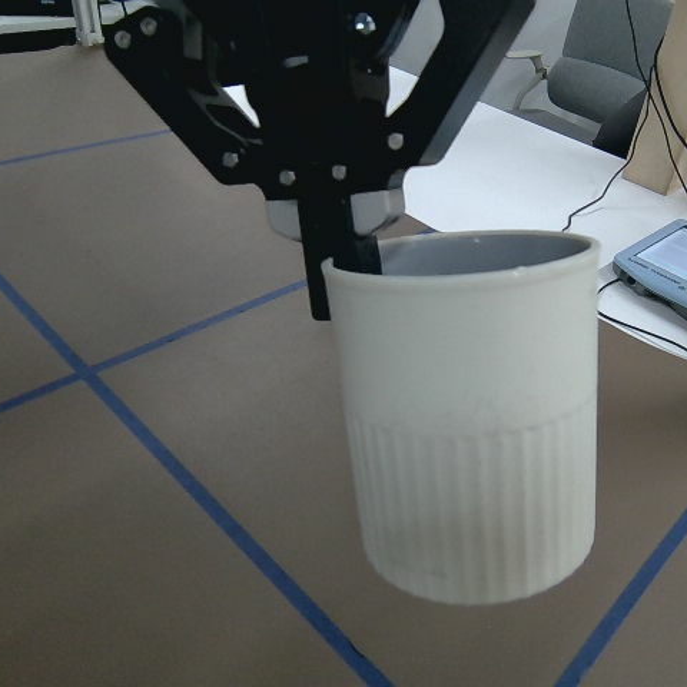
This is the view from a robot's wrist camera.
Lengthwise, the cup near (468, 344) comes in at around 137mm.
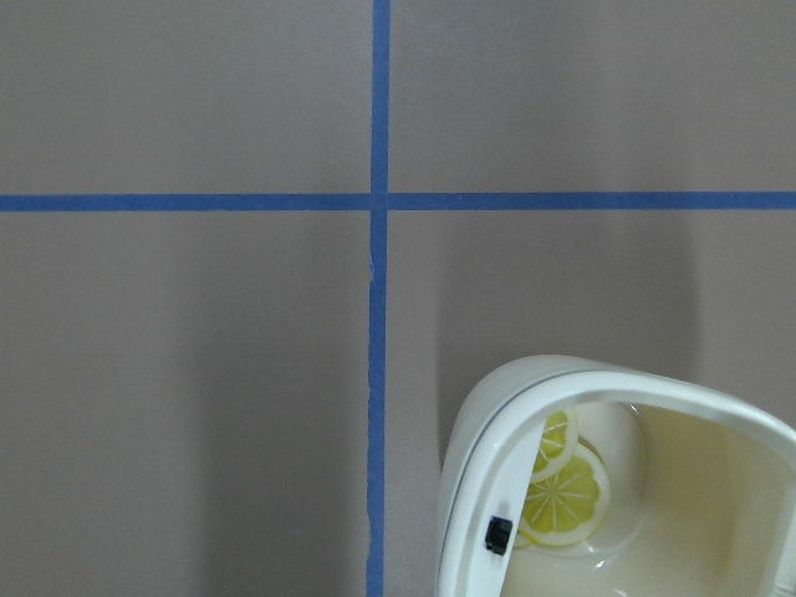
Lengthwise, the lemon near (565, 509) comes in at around 63mm.
